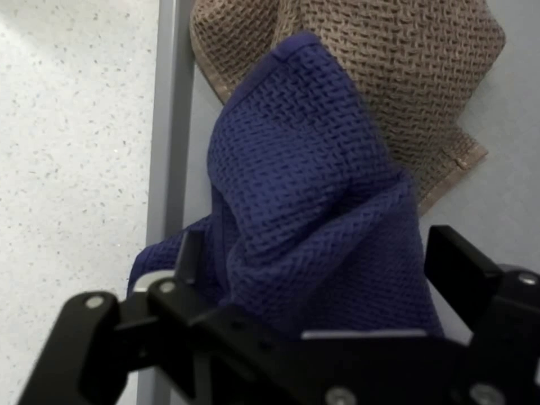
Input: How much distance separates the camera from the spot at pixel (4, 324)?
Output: 28.3 centimeters
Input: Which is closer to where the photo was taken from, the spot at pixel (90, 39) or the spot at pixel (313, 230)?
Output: the spot at pixel (313, 230)
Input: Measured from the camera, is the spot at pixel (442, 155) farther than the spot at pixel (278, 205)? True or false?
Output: true
